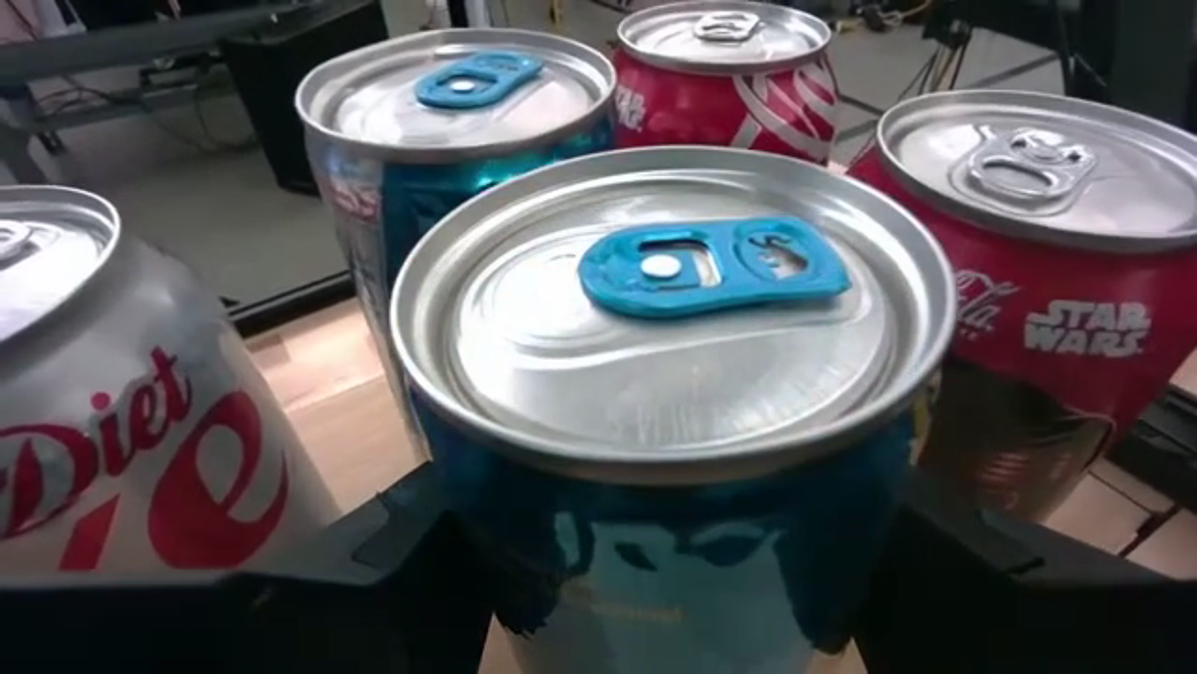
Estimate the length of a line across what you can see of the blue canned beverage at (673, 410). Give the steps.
Real span ~ 5.0 cm
Opposite edges: (414, 410), (909, 410)
Span in the image = 909 - 414 = 495 px
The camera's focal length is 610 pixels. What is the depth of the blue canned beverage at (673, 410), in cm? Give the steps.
Distance = focal length * real span / span in the image = 610 * 5.0 / 495 = 6.2 cm
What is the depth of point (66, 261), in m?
0.086
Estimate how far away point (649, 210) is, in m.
0.086
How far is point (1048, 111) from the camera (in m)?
0.106
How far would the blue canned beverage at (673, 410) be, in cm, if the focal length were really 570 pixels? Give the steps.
Distance = focal length * real span / span in the image = 570 * 5.0 / 495 = 5.8 cm
